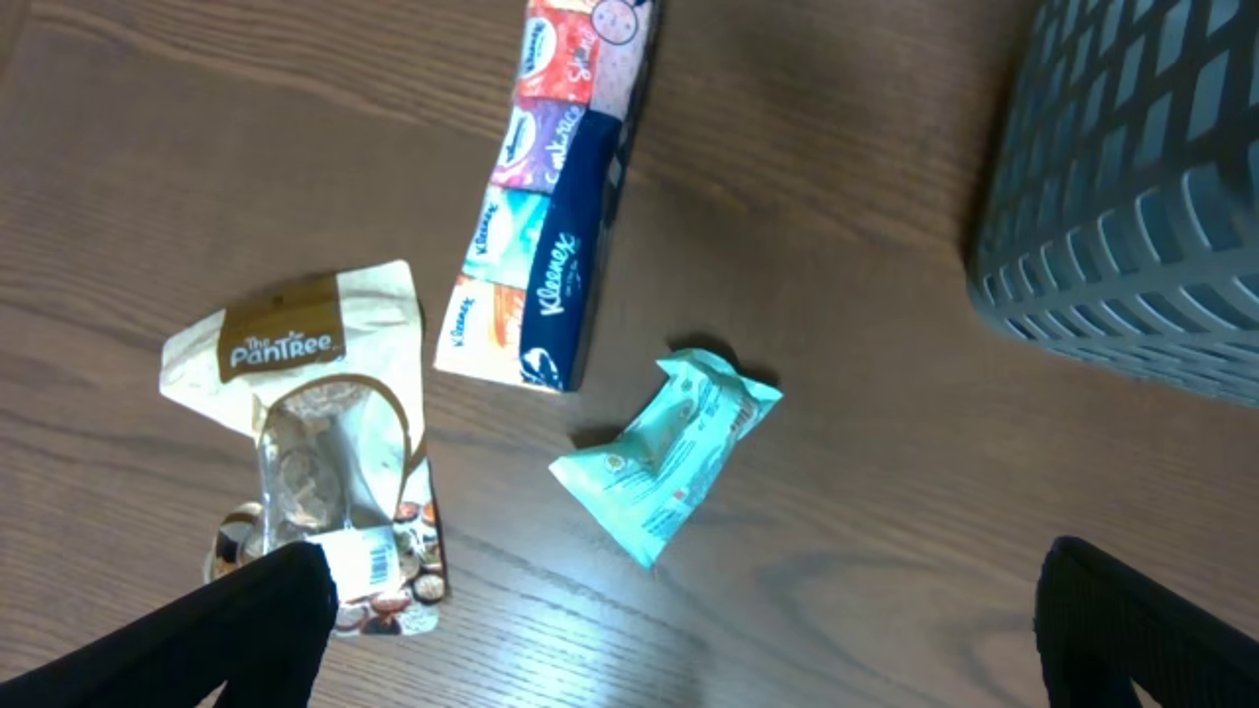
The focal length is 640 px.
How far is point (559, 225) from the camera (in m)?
0.345
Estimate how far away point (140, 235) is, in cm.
41.8
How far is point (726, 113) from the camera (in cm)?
41.0
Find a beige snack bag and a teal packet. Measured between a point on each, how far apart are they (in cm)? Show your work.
Beige snack bag: pixel (296, 366), depth ≈ 36.3 cm
Teal packet: pixel (640, 480), depth ≈ 35.0 cm
Gap across the image ≈ 20.6 cm
Depth gap = 36.3 - 35.0 = 1.3 cm
Straight-line distance = sqrt(gap across the image^2 + depth gap^2) = sqrt(20.6^2 + 1.3^2) = 20.6 cm
